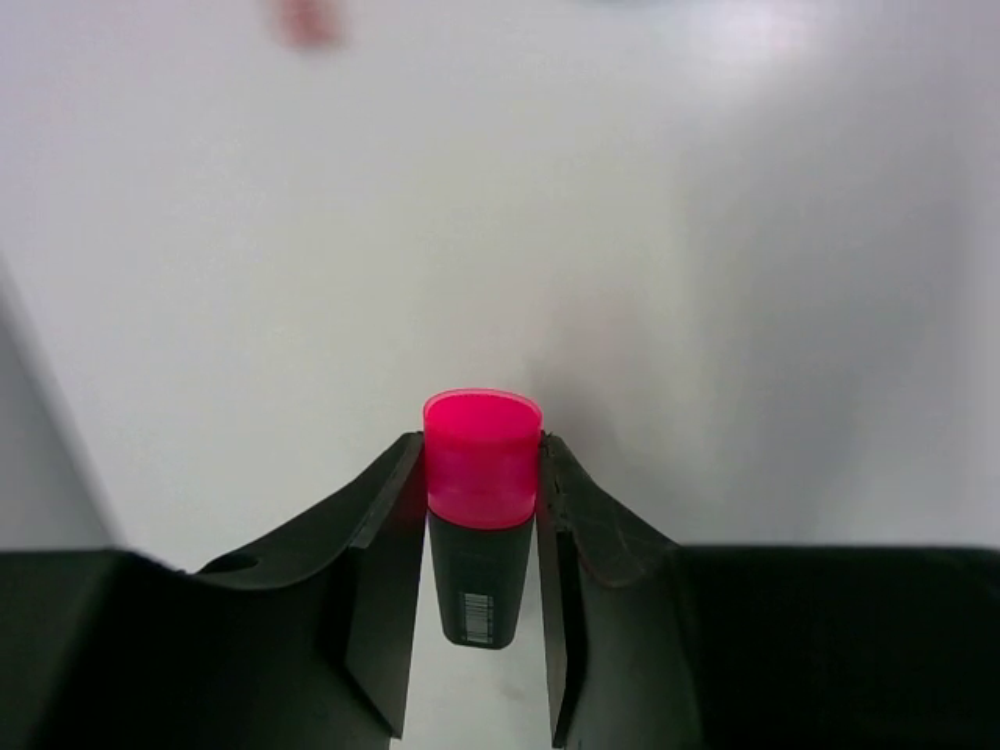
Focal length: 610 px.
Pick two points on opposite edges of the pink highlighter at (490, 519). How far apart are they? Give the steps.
True size ~ 1.6 cm
Edge pixels: (428, 519), (532, 519)
Size in pixels = 532 - 428 = 104 px
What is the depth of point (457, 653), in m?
0.11
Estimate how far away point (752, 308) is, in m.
0.15
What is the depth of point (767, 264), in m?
0.15
